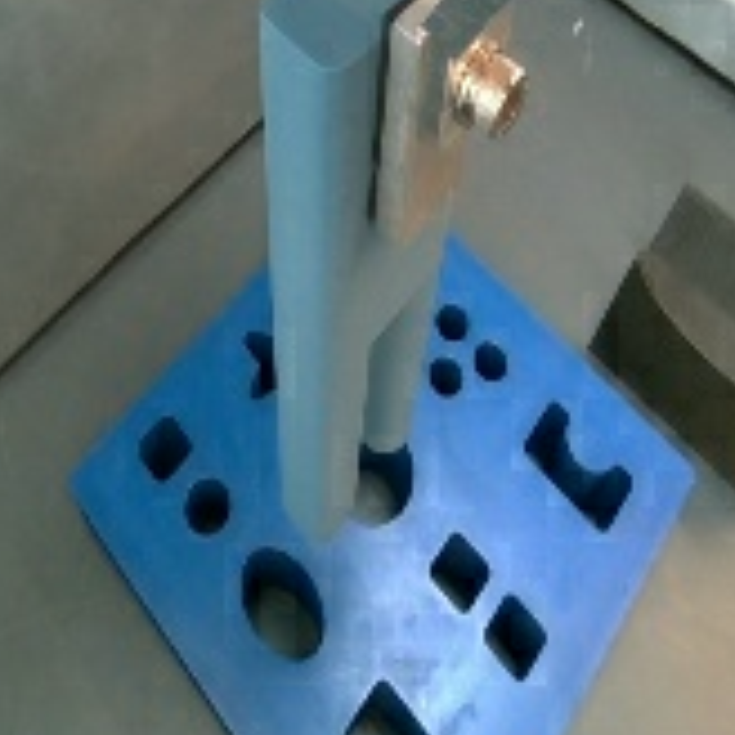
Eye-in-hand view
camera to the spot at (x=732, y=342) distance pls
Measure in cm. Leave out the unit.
46.5
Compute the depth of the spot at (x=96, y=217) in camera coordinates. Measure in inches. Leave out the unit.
17.0
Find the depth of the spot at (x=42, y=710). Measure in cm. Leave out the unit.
35.0
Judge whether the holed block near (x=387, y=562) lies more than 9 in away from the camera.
yes
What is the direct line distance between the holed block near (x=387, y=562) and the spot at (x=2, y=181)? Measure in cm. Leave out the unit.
27.4
